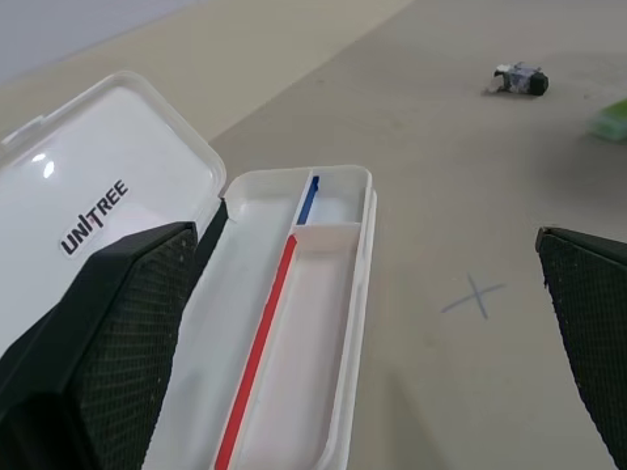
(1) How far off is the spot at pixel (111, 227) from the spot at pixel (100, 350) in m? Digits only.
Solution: 0.179
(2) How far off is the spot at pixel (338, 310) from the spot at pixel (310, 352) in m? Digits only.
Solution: 0.025
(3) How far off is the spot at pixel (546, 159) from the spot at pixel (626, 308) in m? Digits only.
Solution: 0.262
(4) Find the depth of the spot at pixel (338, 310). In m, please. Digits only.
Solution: 0.226
